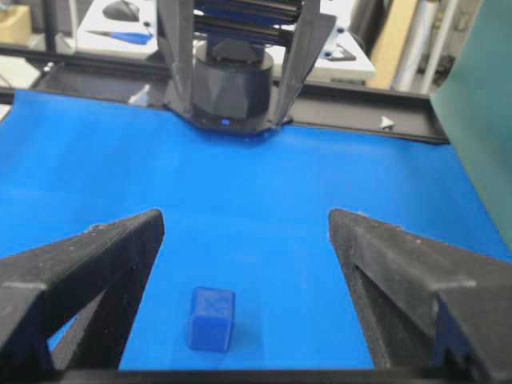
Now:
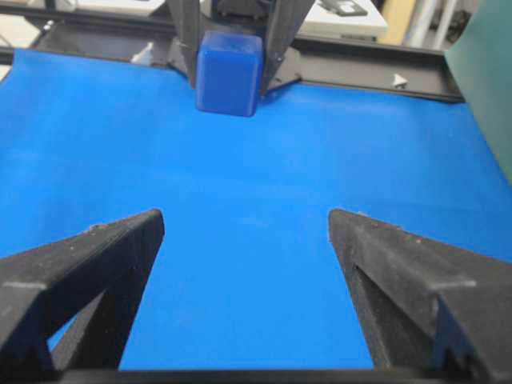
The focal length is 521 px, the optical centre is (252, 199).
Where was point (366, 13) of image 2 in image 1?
[354, 58]
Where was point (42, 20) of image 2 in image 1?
[42, 62]
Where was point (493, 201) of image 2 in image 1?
[478, 239]
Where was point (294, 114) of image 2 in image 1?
[285, 153]
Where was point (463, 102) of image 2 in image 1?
[448, 143]
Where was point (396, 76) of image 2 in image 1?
[383, 118]
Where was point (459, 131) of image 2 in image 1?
[445, 171]
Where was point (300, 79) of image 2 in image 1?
[291, 121]
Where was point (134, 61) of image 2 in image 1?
[131, 102]
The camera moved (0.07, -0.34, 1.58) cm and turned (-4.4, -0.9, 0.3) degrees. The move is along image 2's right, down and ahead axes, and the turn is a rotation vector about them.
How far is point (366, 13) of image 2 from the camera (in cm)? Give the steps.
Match in image 1: (354, 58)
Lens distortion: small
Without the rotation = (354, 58) rotated by (4.4, 0.9, -0.3) degrees = (364, 13)
Disparity in x = 364 - 366 = -2 px, too small to triangulate
Estimated depth: about 116.8 cm
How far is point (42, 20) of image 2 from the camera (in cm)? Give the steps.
Match in image 1: (42, 62)
Lens distortion: small
Without the rotation = (42, 62) rotated by (4.4, 0.9, -0.3) degrees = (46, 20)
Disparity in x = 46 - 42 = 4 px, too small to triangulate
Estimated depth: about 86.0 cm
